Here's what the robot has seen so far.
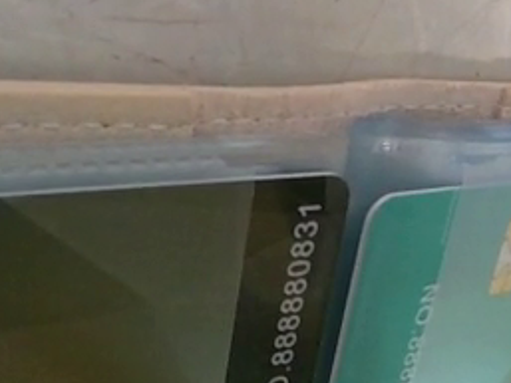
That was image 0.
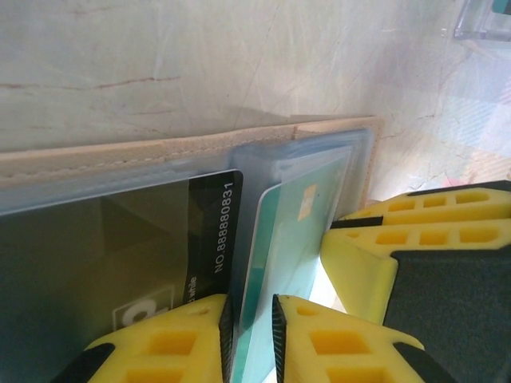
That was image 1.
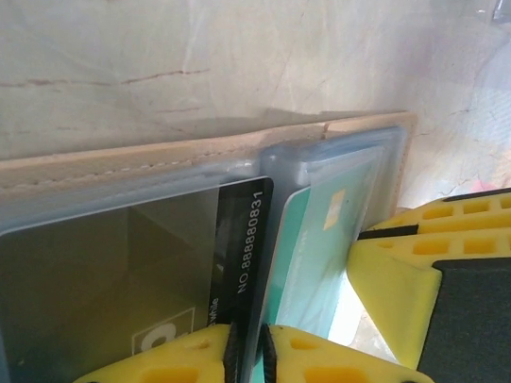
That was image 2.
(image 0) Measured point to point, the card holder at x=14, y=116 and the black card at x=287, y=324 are 3.5 centimetres apart.
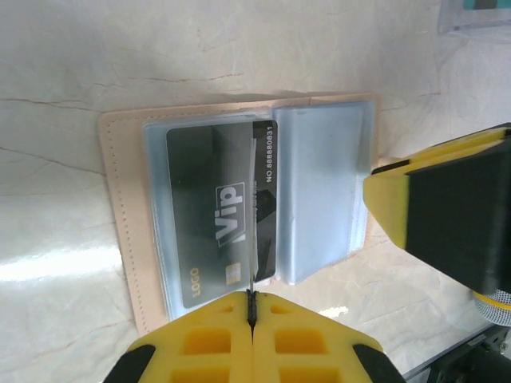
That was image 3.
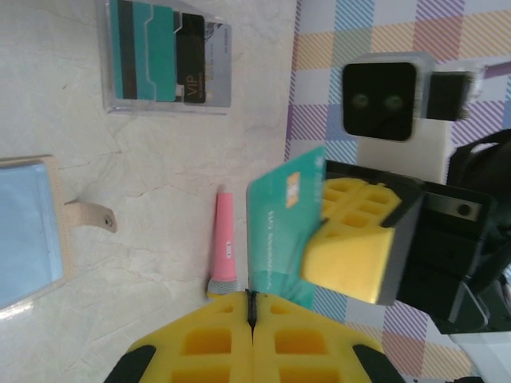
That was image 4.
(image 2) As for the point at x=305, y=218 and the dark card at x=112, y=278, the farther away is the point at x=305, y=218.
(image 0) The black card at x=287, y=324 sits 8.4 centimetres from the camera.
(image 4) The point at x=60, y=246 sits 26.0 centimetres from the camera.
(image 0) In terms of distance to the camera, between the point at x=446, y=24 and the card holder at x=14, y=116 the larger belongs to the point at x=446, y=24.
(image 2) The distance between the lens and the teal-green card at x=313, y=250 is 10.0 centimetres.
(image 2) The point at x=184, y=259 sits 7.1 centimetres from the camera.
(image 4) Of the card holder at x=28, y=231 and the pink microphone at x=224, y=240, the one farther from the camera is the pink microphone.
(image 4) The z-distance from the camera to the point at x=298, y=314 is 7.5 centimetres.
